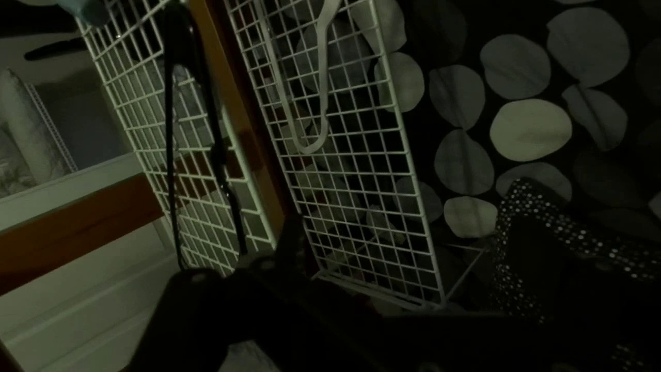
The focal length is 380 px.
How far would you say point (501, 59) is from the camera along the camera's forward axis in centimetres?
45.5

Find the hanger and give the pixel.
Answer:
[324,77]

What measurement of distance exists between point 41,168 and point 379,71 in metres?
1.46

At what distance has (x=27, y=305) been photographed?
1.20 meters

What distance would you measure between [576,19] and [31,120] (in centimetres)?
168.9

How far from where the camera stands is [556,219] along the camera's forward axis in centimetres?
43.6

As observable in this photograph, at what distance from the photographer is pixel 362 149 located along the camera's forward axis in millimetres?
667

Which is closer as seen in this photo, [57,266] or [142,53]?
[142,53]

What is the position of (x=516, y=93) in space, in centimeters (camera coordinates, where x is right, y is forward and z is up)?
(22.1, 45.8, 11.4)

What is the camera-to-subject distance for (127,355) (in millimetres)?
1337

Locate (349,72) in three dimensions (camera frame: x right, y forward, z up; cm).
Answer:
(2.6, 61.1, 18.6)

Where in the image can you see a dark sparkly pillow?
(583, 237)

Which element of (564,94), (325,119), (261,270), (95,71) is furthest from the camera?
(95,71)

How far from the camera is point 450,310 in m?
0.61

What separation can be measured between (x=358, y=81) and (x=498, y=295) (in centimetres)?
37.7

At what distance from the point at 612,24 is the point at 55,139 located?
67.65 inches

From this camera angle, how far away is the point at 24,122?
1.39 meters

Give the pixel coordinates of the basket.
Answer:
(409, 170)

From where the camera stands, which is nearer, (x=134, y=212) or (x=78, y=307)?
(x=134, y=212)

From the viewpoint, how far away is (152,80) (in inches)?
13.43
